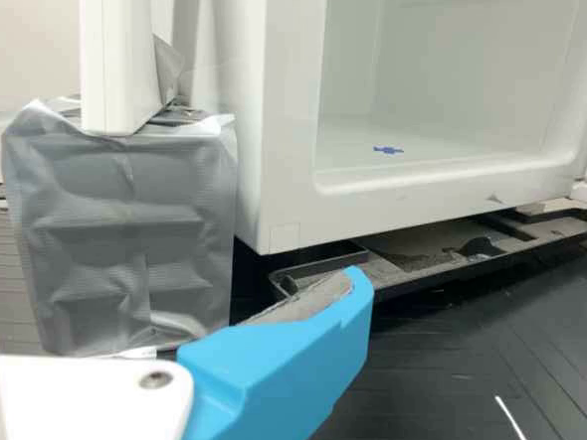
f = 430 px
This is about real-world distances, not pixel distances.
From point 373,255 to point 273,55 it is 14.0 cm.
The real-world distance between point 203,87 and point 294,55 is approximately 8.3 cm.
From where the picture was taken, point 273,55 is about 20.6 cm away.
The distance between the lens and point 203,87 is 27.2 cm.
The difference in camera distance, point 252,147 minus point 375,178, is -5.0 cm.
